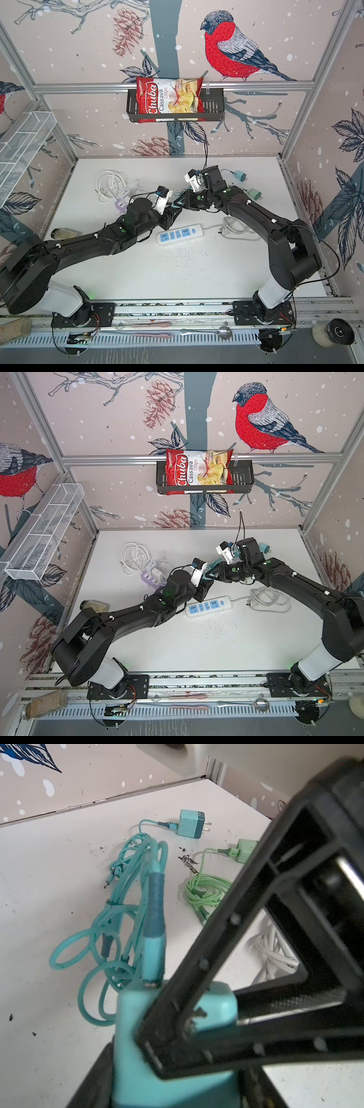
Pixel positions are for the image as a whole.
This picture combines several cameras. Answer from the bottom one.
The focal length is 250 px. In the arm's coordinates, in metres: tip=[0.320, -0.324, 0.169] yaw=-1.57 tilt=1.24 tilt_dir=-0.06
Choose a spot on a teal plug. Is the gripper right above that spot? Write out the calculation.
Teal plug: pixel (174, 1096)
Going straight down, the gripper lands at: (174, 1052)
Error right in the image ≈ -0.002 m
Error up in the image ≈ -0.015 m
Image right, in the arm's axes = (cos(yaw), sin(yaw)) = (cos(-1.57), sin(-1.57)) = (0.001, -1.000)
Image up, in the arm's axes = (-sin(yaw), cos(yaw)) = (1.000, 0.001)
Move = error right · image right + error up · image up = -0.002 · (0.001, -1.000) + (-0.015) · (1.000, 0.001) = (-0.015, 0.002) m
Target = tip + move = (0.320, -0.324) + (-0.015, 0.002) = (0.305, -0.322) m
Length of the move = √((-0.015)² + 0.002²) = 0.015 m
Lined up (within 0.02 m)? 0.015 < 0.02, so yes
